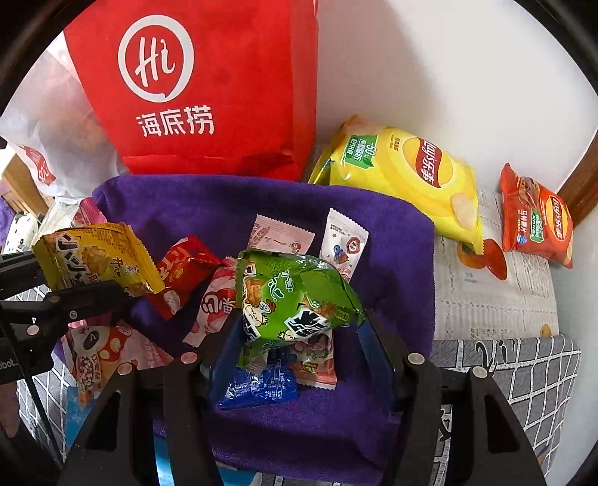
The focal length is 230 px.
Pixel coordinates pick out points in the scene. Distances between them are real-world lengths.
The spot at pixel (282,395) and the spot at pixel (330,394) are 3 cm apart.
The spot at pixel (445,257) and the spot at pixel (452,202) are 5 cm apart.
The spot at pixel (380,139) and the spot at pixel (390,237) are 10 cm apart.
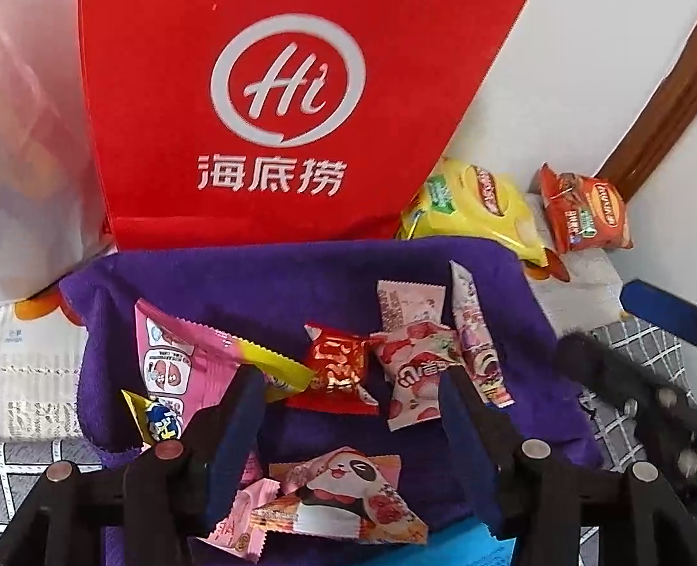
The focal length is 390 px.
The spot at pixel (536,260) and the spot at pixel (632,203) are 34 cm apart.
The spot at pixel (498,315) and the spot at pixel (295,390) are 20 cm apart.
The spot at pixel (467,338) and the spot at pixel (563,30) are 34 cm apart.
